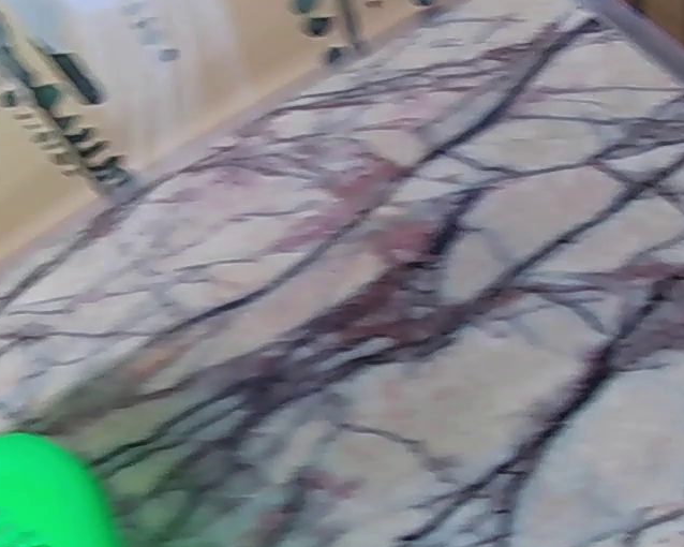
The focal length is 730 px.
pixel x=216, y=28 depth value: 48.4 cm
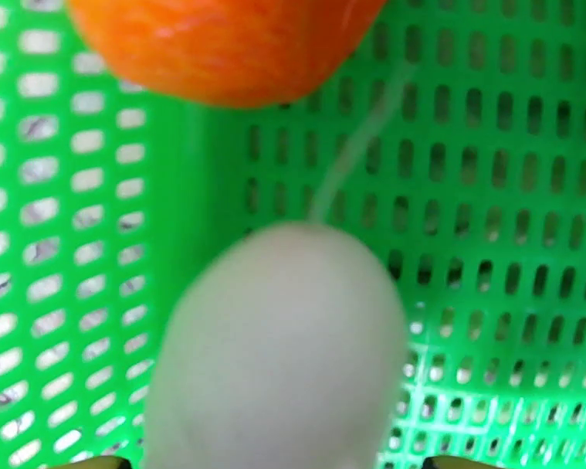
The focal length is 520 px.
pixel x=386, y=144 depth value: 10.6 cm
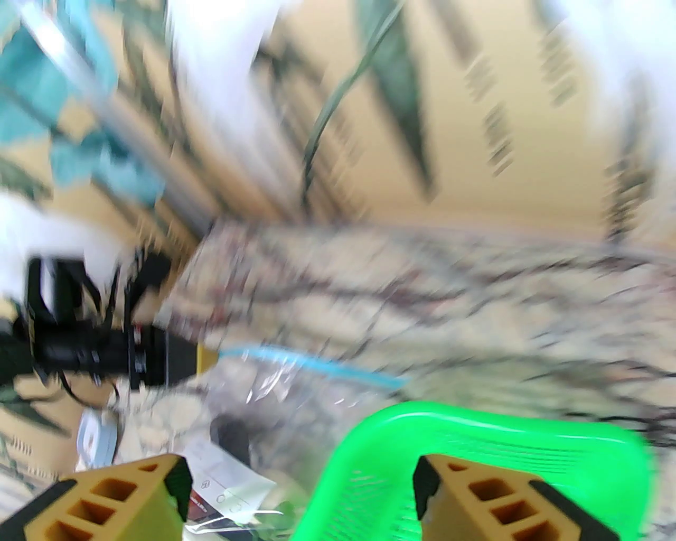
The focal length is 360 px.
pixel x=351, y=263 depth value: 49.2 cm
